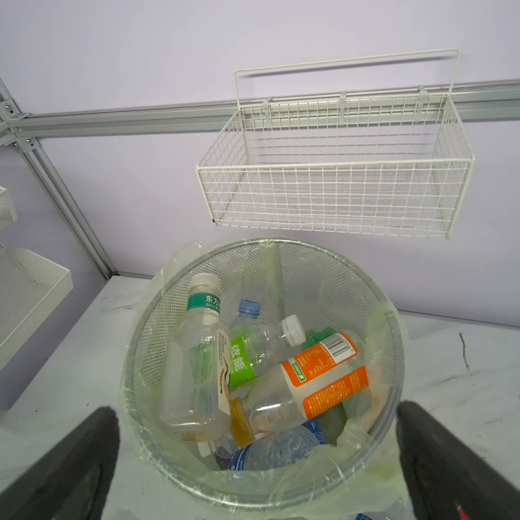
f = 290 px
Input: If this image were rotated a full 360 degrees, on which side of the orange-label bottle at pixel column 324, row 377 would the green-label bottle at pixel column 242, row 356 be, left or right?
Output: left
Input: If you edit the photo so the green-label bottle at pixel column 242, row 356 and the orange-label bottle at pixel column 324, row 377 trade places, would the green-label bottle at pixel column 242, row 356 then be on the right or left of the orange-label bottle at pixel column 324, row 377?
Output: right
